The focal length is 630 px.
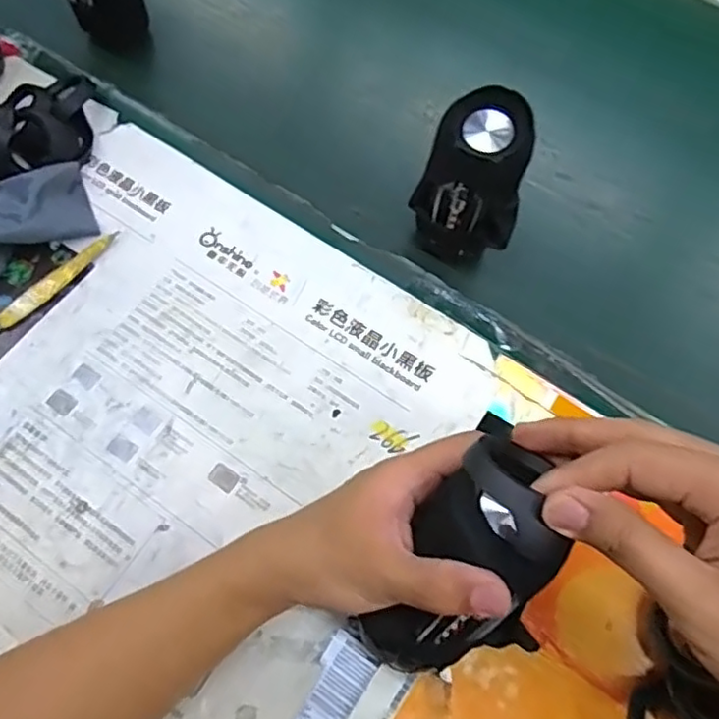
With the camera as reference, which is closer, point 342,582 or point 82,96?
point 342,582

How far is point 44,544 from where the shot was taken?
0.424 meters

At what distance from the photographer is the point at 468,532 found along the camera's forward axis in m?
0.300

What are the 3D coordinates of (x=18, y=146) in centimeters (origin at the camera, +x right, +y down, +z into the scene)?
(-28.6, -17.9, 51.8)

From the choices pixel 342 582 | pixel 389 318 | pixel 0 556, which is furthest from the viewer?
pixel 389 318

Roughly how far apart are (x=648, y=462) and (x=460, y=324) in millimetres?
252

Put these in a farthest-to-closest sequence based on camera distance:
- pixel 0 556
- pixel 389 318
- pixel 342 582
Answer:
pixel 389 318 > pixel 0 556 > pixel 342 582

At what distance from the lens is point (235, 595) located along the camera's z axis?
0.342 m

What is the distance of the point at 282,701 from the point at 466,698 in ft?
0.373

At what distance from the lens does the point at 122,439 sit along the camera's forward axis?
45.4 cm

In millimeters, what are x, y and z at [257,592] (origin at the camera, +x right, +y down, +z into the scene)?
(-54, 123, 340)

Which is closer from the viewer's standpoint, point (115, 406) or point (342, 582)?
point (342, 582)

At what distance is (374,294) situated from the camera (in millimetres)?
514

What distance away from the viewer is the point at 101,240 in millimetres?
511

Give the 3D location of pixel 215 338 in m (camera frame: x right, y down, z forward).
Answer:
(-0.112, -0.017, 0.490)

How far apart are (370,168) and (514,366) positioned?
0.537 m

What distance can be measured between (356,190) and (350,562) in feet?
2.309

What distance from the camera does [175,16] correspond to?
0.620m

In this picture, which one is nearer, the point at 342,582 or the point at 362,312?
the point at 342,582

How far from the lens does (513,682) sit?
0.408 m

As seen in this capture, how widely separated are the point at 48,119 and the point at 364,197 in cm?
50.0

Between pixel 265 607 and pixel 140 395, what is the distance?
199 millimetres

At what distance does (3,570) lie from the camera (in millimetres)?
419
